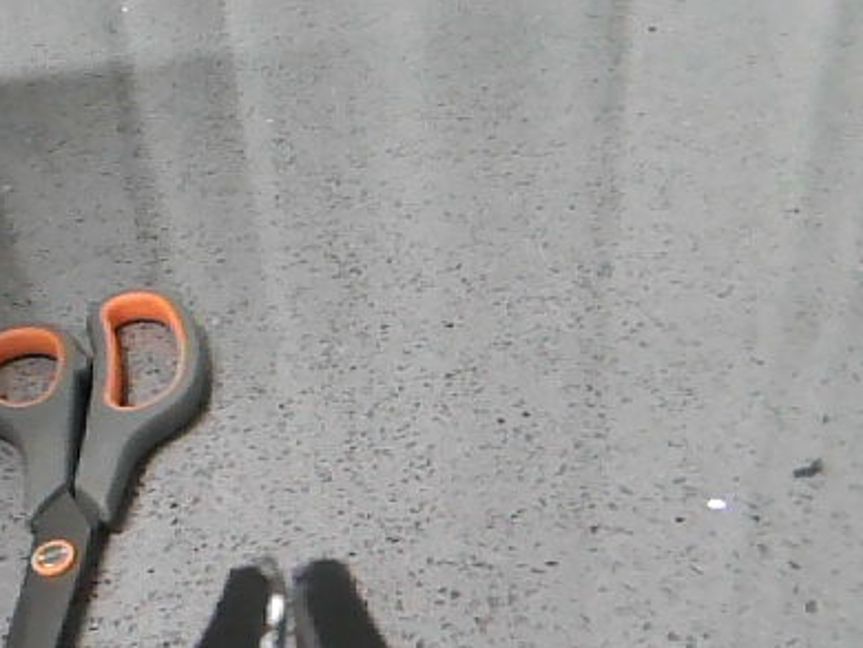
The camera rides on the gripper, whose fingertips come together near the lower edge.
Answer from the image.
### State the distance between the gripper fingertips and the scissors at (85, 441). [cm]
approx. 19.0 cm

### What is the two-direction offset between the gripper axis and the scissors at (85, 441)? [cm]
5.4 cm left and 5.9 cm down

